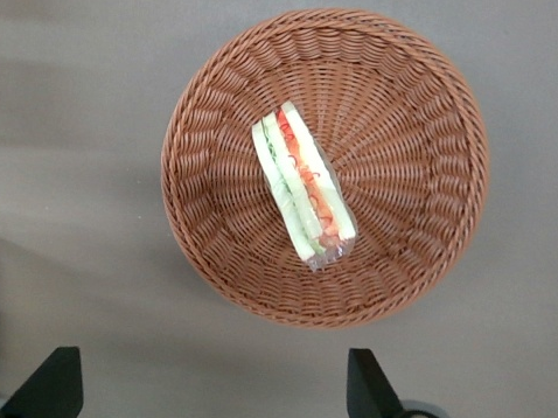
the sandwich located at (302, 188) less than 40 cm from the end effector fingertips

yep

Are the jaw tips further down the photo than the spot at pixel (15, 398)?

nope

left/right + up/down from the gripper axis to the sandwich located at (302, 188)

5.5 cm right, 3.4 cm up

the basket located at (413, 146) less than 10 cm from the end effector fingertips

nope

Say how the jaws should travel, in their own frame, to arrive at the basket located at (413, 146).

17.0 cm right, 6.6 cm up, 28.7 cm forward

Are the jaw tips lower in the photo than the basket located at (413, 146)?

yep

